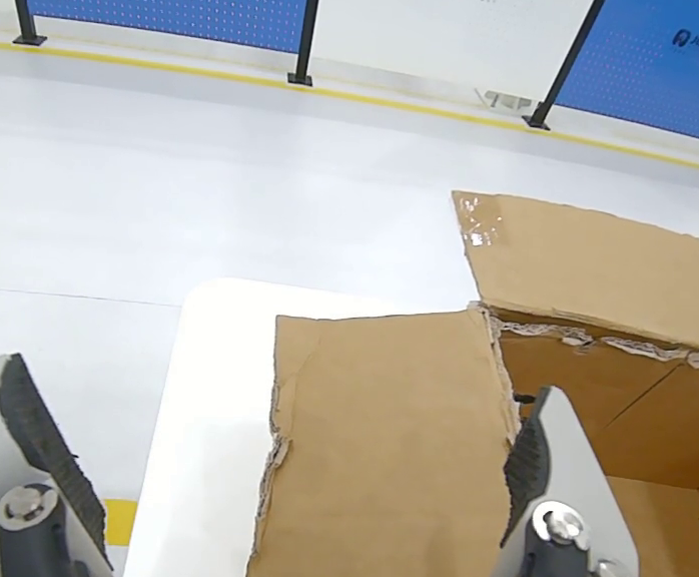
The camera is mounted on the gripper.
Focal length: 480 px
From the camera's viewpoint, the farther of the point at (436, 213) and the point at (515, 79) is the point at (515, 79).
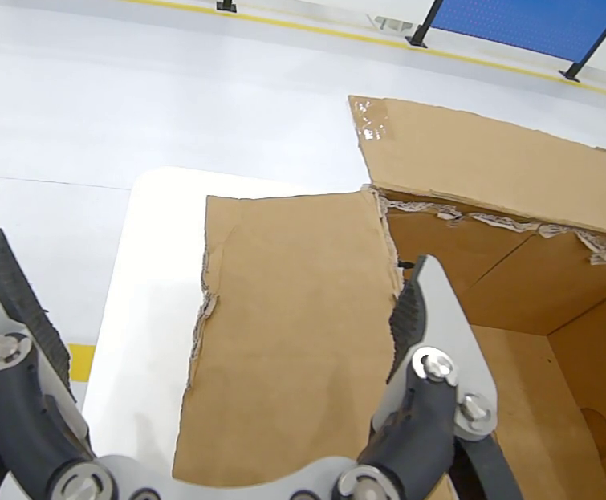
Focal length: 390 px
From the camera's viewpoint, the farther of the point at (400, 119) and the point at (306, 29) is the point at (306, 29).
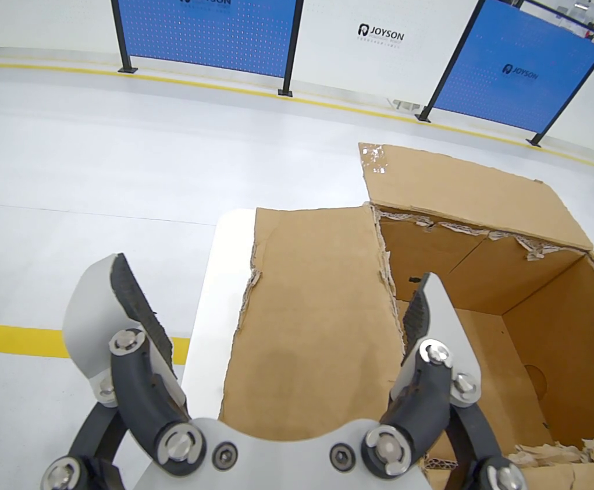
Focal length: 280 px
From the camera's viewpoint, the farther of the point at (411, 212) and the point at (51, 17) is the point at (51, 17).
